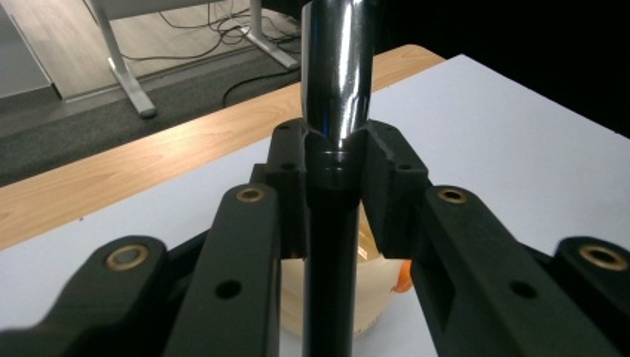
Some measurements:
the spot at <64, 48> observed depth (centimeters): 162.3
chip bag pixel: Chip bag not found.
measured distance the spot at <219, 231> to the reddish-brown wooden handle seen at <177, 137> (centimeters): Reddish-brown wooden handle not visible.
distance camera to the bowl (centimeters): 16.7
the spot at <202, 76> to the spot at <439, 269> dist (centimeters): 169.2
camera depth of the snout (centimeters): No snout in view.
